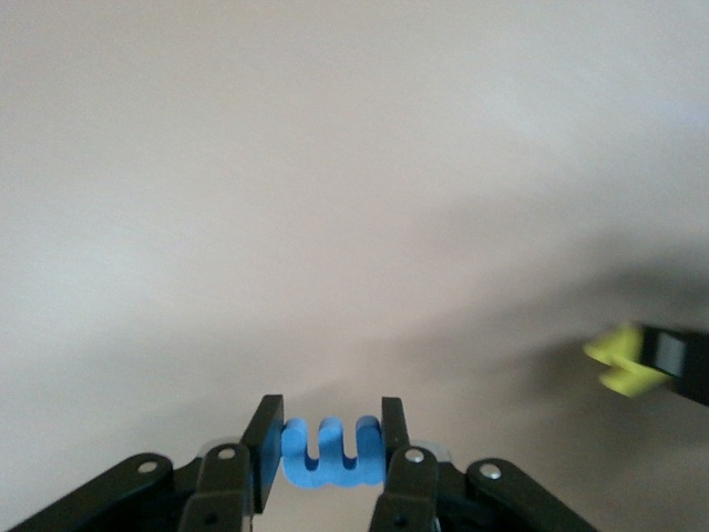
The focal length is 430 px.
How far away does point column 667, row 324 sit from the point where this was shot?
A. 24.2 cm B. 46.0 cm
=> A
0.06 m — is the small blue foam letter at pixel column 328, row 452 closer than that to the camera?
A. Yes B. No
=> B
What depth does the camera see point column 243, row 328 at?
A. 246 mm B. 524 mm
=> A
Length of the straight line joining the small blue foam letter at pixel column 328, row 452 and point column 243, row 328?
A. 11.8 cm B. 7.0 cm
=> A
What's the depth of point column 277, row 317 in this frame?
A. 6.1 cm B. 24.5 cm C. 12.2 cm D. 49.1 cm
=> B
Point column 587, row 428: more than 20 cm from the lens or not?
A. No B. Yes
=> B
